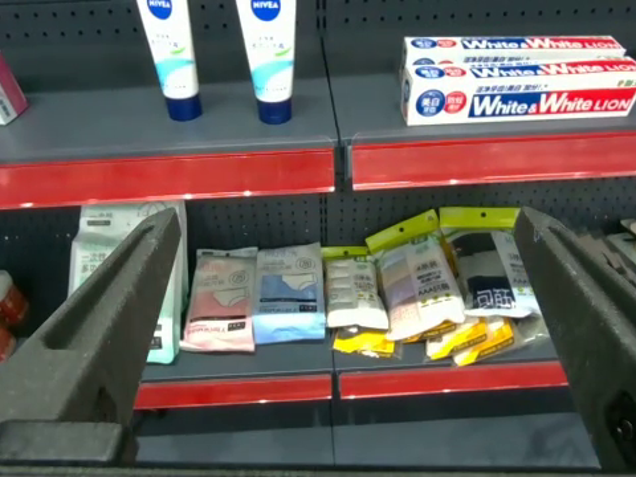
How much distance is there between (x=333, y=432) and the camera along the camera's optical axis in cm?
101.8

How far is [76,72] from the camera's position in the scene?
54.4 centimetres

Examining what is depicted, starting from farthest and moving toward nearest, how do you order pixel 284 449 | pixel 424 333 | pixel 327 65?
1. pixel 284 449
2. pixel 424 333
3. pixel 327 65

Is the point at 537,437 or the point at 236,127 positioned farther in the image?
the point at 537,437

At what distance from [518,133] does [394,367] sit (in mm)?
426

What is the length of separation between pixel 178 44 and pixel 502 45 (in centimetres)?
31.3

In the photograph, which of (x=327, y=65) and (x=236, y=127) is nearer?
(x=236, y=127)

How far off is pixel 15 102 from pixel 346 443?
35.38 inches

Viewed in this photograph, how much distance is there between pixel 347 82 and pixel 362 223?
39.2 centimetres

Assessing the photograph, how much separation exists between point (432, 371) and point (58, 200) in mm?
566

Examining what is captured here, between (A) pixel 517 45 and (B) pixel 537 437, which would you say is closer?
(A) pixel 517 45

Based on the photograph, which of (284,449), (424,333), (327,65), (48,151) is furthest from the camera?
(284,449)

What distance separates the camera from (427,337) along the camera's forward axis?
0.715m

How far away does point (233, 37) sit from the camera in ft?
2.039

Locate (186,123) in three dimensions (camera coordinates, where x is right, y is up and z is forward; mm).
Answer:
(-129, 112, 434)

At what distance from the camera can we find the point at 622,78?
0.405 metres

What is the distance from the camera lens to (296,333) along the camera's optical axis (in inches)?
28.73

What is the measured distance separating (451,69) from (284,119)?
0.159 meters

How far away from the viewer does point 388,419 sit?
3.367ft

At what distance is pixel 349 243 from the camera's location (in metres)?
0.890

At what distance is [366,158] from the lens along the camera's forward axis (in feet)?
1.309

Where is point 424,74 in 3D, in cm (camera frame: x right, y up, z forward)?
(9.5, 14.6, 39.8)

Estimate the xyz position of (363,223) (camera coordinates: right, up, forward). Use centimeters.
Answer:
(8.8, 2.9, 86.1)
